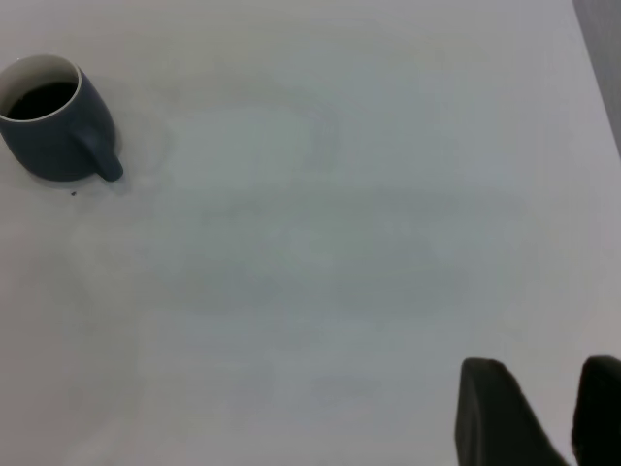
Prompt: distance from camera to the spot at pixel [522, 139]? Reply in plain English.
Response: About 59.3 centimeters.

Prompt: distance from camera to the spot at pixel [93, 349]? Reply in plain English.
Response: About 48.2 centimeters.

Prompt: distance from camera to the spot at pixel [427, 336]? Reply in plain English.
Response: About 49.2 centimeters.

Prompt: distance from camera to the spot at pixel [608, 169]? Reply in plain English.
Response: About 57.8 centimeters.

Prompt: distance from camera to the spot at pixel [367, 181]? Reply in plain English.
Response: About 56.6 centimeters.

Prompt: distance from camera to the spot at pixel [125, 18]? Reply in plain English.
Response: About 66.4 centimeters.

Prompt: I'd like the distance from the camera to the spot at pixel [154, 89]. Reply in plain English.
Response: Approximately 61.6 centimeters.

